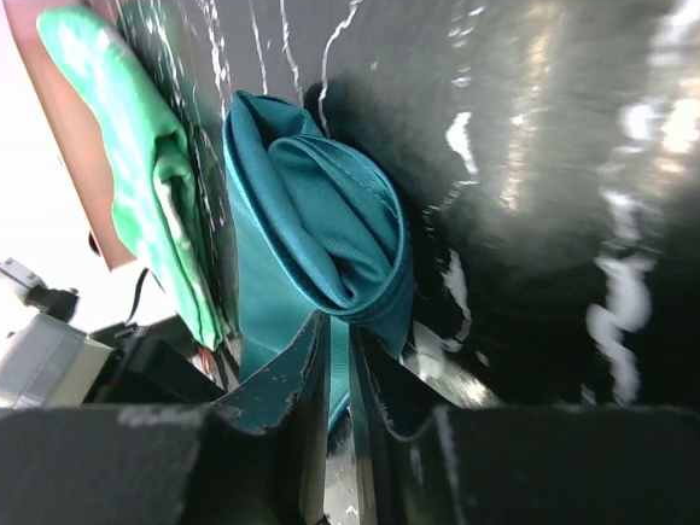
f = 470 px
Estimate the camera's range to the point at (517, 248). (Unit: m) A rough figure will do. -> Roughly 0.09 m from the viewpoint.
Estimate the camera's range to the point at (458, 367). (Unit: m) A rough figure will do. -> Roughly 0.12 m from the viewpoint.
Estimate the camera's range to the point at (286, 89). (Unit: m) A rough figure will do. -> Roughly 0.15 m from the viewpoint.
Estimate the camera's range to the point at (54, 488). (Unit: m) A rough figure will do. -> Roughly 0.03 m from the viewpoint.
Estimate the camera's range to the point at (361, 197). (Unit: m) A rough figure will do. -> Roughly 0.13 m from the viewpoint.
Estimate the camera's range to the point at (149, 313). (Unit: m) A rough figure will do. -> Roughly 0.67 m from the viewpoint.
